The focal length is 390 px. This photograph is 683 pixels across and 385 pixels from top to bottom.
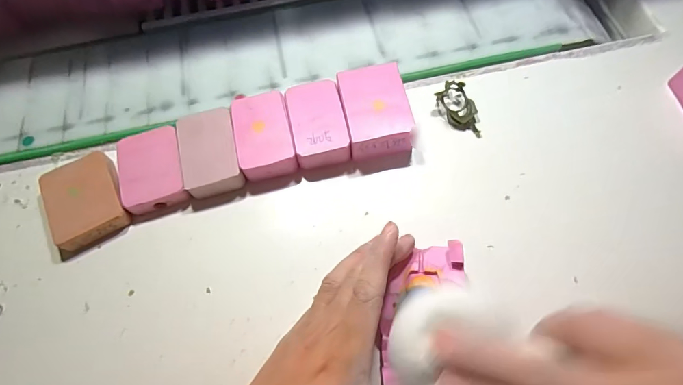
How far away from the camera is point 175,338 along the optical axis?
284 mm

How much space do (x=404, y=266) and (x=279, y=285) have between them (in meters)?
0.10

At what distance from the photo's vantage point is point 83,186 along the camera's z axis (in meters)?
0.32

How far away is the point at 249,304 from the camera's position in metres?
0.29

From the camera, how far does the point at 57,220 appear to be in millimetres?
308

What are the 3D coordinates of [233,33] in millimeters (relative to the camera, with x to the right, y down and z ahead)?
(-109, -159, 393)

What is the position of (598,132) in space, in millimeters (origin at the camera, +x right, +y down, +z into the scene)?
(220, -51, 335)

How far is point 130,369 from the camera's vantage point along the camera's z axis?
0.28 m

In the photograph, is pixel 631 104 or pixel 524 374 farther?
pixel 631 104

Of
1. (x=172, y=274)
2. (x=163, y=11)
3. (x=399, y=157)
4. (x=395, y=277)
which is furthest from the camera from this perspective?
(x=163, y=11)

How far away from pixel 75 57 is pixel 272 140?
0.770 feet

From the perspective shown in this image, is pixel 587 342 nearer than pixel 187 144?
Yes

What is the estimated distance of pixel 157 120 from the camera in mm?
352

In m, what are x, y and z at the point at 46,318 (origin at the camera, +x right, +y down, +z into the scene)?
(-0.219, 0.093, 0.290)

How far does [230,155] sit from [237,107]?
0.145 ft

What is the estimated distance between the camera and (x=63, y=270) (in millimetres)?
305

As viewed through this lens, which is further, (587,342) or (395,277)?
(395,277)

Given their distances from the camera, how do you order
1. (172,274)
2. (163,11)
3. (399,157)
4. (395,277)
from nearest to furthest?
(395,277) < (172,274) < (399,157) < (163,11)

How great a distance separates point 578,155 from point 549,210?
58 mm

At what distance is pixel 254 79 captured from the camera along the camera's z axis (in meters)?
0.37

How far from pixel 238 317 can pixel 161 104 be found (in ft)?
0.68

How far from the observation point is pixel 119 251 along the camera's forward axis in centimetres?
31.2

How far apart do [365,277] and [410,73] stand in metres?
0.21
